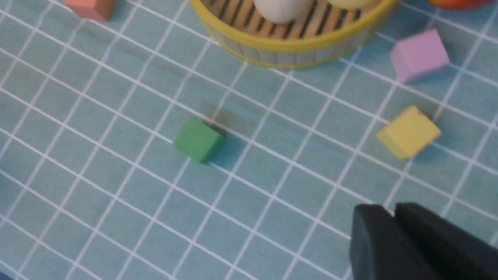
the yellow block near (411, 132) width	42 mm.
camera-to-yellow block near (411, 132) distance	344 mm.
